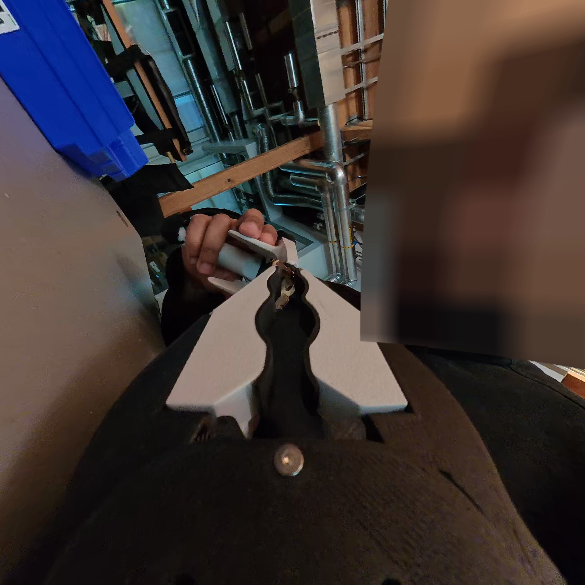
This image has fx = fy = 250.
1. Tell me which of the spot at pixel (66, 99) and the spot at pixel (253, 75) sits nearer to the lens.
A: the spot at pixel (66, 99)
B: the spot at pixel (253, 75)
A
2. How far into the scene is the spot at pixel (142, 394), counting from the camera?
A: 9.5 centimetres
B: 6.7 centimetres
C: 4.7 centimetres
B
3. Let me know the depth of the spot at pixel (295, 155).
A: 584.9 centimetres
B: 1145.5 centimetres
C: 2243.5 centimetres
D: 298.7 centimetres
D
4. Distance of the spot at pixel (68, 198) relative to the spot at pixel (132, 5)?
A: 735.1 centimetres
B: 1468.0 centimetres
A
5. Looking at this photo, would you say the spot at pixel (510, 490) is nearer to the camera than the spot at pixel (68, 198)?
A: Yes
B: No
A
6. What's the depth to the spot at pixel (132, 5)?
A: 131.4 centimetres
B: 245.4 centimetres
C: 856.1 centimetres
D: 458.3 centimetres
D
